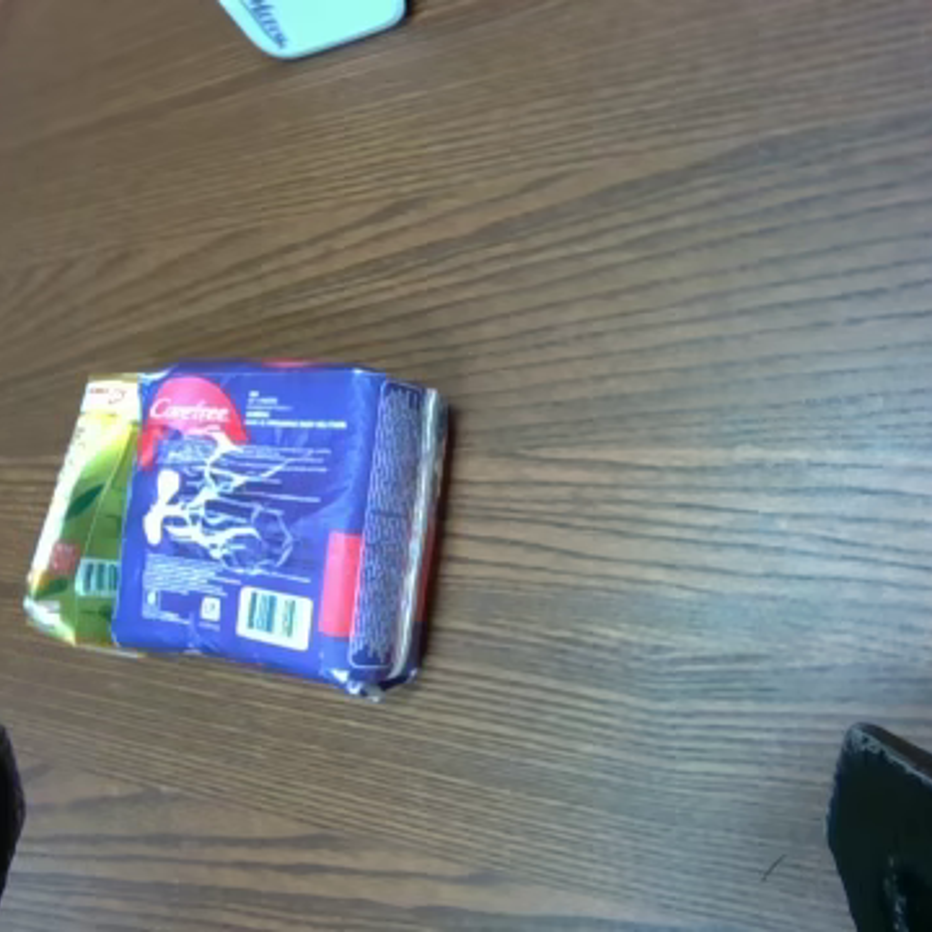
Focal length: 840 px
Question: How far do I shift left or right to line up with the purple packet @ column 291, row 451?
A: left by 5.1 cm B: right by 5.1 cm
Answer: A

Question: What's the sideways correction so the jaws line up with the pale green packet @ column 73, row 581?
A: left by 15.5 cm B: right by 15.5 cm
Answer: A

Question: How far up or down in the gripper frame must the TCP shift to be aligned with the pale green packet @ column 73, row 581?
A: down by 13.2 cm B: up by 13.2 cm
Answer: A

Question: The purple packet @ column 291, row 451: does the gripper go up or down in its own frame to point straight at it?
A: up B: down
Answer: B

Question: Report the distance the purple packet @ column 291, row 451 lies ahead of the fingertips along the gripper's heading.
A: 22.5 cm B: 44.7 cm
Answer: A

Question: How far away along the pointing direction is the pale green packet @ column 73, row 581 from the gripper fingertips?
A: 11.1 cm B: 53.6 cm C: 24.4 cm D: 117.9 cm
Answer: C

